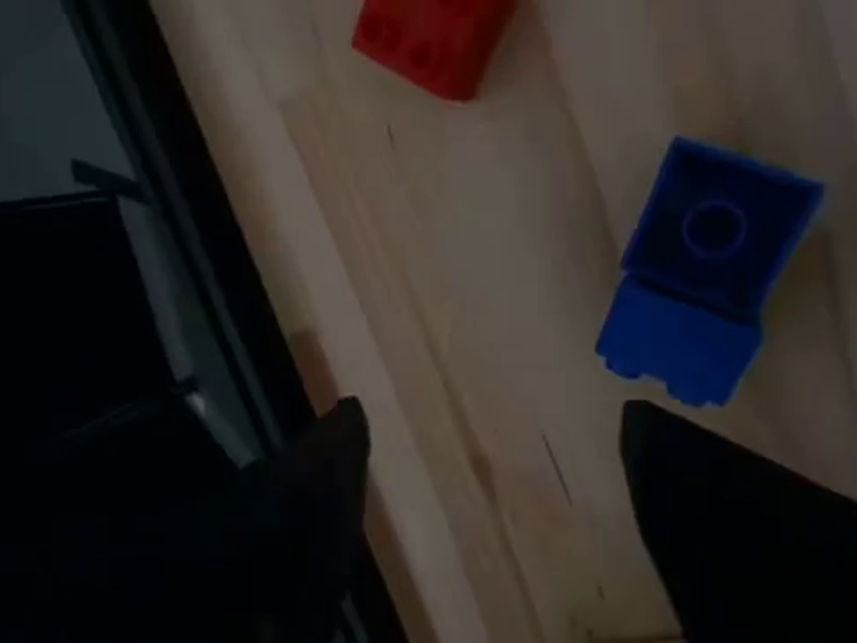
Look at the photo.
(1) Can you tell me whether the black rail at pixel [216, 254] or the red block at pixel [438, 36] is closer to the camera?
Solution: the red block
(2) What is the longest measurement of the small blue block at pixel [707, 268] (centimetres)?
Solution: approx. 5.1 cm
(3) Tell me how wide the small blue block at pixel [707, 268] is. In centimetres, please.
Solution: approx. 3.1 cm
